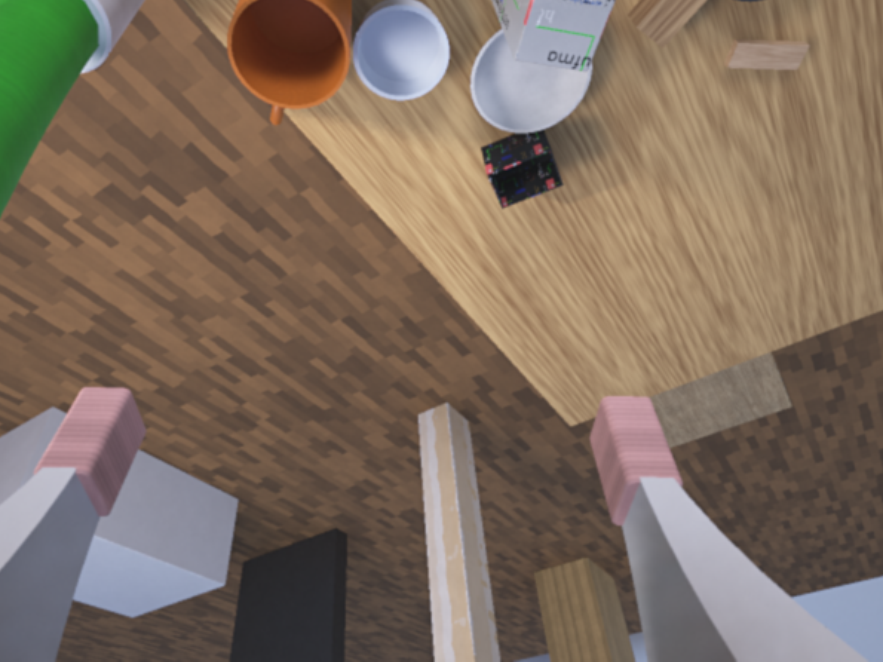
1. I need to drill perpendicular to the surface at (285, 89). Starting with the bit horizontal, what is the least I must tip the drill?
0°
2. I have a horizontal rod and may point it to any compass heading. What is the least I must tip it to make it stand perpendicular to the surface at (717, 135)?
90°
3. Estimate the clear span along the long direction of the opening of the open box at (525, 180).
62 mm
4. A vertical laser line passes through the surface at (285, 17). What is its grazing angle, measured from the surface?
90°
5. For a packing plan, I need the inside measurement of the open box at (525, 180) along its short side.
43 mm
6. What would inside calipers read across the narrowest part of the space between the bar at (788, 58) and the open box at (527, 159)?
176 mm
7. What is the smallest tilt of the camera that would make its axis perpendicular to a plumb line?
41°
